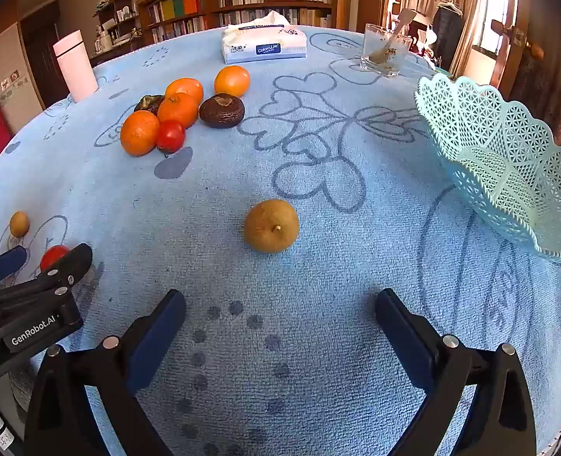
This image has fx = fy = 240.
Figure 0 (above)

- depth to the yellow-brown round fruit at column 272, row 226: 4.2 in
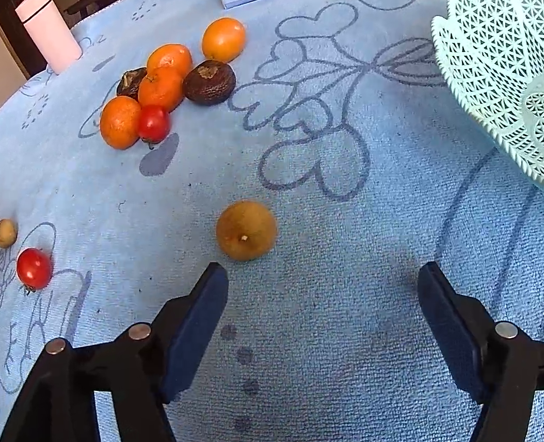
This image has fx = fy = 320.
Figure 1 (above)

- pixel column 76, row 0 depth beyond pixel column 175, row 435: 69.0 in
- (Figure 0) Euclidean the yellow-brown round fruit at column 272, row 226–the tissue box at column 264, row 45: 12.2 in
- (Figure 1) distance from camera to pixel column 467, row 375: 2.5 in
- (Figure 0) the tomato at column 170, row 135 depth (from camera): 6.3 in
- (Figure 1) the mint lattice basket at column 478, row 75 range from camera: 5.4 in
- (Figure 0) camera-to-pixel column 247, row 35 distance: 10.2 in
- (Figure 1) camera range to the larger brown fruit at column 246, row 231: 5.2 in
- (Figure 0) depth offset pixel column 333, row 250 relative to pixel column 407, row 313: 1.7 in
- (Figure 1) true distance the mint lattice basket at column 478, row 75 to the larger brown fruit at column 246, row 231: 6.0 in
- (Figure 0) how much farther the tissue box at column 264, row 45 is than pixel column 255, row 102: 2.3 in
